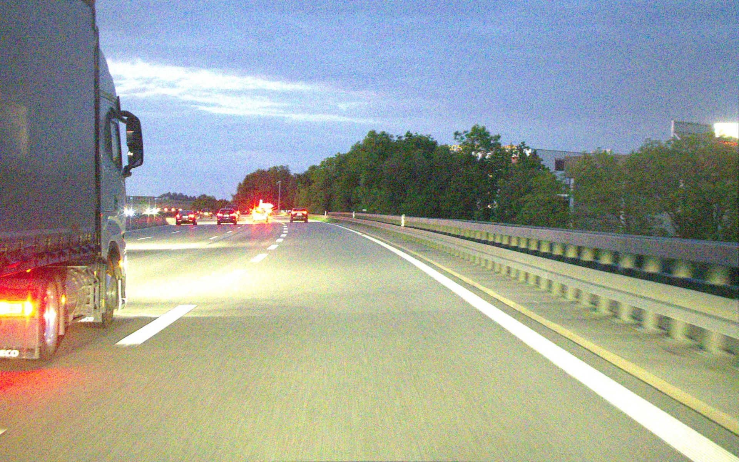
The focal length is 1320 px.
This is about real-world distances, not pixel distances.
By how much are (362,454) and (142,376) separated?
4.24 metres

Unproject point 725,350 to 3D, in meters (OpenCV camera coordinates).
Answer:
(3.39, 1.17, 12.49)

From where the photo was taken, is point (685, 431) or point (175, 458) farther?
point (685, 431)

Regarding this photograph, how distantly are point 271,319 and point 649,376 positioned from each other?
7.04 metres

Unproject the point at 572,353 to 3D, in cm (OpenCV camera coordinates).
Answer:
(207, 127, 1327)

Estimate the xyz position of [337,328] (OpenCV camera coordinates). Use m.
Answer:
(-0.36, 1.24, 16.10)

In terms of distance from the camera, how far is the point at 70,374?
11795 millimetres

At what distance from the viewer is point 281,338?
14.8 meters

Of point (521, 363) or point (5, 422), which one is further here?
point (521, 363)

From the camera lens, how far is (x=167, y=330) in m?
16.1

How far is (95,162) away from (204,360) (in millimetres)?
3399

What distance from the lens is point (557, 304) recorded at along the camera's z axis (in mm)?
18693

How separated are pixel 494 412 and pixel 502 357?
3.61 m

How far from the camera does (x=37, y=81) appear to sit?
12.2 metres

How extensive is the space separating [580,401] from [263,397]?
2464mm

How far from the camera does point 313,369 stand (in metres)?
12.1

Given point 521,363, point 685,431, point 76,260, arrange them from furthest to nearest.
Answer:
point 76,260
point 521,363
point 685,431

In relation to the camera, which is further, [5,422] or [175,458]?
[5,422]

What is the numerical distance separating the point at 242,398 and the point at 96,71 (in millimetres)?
6430

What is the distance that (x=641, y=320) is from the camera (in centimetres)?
1620

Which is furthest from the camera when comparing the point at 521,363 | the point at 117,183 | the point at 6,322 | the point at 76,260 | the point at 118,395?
the point at 117,183

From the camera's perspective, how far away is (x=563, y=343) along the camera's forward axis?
1427 cm

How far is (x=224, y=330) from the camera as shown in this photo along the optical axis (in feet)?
52.5
